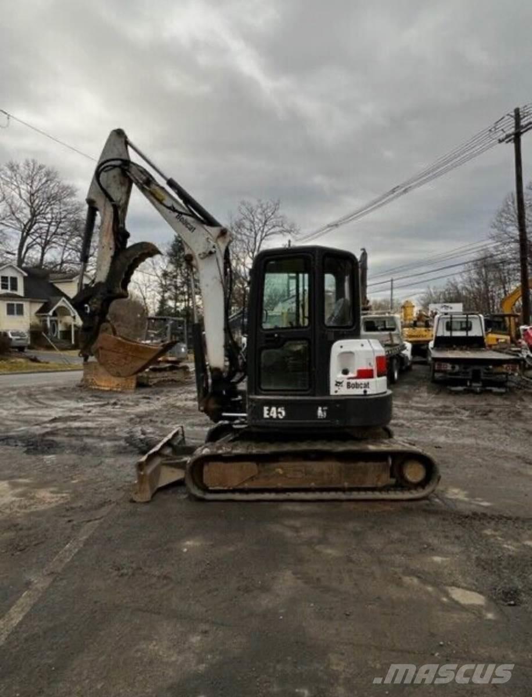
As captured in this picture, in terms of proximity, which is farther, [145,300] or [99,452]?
[145,300]

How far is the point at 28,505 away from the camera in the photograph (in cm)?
554

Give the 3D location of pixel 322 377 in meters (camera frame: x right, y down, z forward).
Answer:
(0.60, 0.31, 5.48)

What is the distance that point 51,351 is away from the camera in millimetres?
39719

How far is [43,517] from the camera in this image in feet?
16.9

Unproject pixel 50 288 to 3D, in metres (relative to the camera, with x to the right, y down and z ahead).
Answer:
(-20.66, -5.72, 49.91)

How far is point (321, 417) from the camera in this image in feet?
17.8

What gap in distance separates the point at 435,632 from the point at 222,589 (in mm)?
1409

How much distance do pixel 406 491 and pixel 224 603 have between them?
265cm

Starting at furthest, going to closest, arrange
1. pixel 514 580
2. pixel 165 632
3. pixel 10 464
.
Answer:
1. pixel 10 464
2. pixel 514 580
3. pixel 165 632

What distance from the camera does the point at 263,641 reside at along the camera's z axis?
298 cm

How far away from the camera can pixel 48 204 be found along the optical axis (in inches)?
2336

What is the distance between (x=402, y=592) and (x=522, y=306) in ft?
72.2

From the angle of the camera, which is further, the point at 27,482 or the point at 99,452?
the point at 99,452

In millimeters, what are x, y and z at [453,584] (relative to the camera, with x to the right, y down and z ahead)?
(1310, 1651, 3635)

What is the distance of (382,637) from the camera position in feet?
9.89

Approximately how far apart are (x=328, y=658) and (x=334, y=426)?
280 centimetres

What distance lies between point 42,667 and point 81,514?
2.52 meters

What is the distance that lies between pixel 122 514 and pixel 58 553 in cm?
94

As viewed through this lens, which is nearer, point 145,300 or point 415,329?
point 415,329

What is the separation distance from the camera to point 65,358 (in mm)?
33062

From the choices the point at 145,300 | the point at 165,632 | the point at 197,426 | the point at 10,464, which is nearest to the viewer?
the point at 165,632

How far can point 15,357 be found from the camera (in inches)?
1160
